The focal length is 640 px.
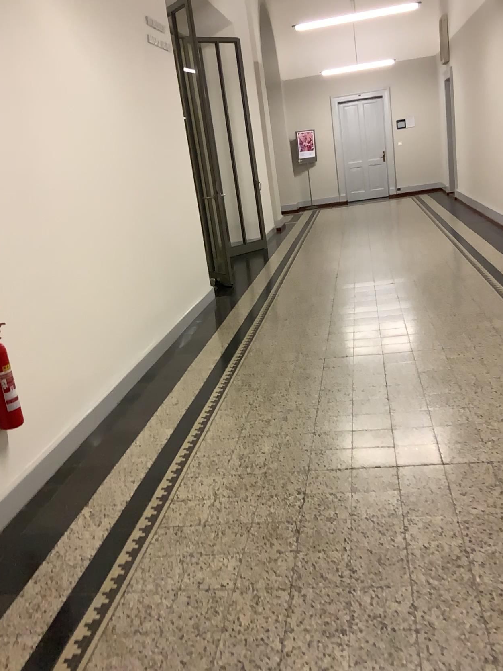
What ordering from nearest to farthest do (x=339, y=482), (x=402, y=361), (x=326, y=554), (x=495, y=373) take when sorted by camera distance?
(x=326, y=554)
(x=339, y=482)
(x=495, y=373)
(x=402, y=361)

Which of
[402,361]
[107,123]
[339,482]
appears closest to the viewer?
[339,482]

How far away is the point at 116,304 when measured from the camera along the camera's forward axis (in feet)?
14.2

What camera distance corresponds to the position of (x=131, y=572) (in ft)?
7.90

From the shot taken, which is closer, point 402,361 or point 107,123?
point 402,361

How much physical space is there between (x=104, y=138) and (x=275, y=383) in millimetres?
2067

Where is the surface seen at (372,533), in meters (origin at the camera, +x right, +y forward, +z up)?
(0.45, 2.42, -0.75)

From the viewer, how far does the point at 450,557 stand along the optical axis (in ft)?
7.26

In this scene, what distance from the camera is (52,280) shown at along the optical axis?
11.5 feet

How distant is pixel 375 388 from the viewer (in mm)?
3814

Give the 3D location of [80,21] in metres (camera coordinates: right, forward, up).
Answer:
(-1.14, 4.23, 2.09)

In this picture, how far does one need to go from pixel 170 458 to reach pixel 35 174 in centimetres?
167

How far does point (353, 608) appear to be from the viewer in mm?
2048

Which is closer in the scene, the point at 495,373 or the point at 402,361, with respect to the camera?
the point at 495,373

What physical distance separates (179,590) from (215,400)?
5.96 ft

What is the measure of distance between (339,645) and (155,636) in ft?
1.93

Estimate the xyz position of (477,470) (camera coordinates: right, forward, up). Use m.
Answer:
(0.97, 2.74, -0.58)

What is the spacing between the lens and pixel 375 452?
10.0ft

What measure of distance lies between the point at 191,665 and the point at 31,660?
0.53m

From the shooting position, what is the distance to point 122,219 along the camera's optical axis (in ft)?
15.0

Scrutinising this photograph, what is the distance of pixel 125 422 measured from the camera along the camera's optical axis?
392cm

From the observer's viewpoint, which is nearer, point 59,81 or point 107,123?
point 59,81

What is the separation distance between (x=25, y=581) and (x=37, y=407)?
3.33 ft
